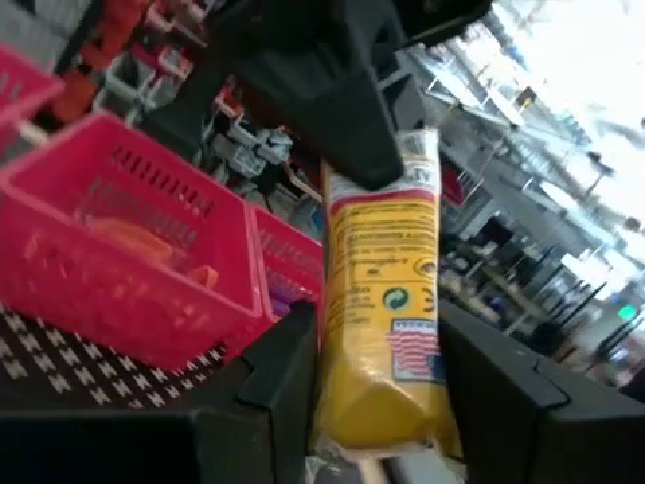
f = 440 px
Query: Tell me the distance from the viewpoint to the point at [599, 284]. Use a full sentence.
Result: Along the camera's viewing axis, the point at [599, 284] is 169.9in out.
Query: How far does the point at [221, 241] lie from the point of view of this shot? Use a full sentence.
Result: The distance from the camera to the point at [221, 241] is 11.9in.
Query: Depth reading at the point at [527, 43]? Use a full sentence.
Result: Looking through the camera, the point at [527, 43] is about 163.5in away.
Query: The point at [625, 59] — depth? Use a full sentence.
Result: Relative to the camera, the point at [625, 59] sits at a depth of 141.9in.
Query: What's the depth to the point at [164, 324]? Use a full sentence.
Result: Relative to the camera, the point at [164, 324] sits at a depth of 7.8in.
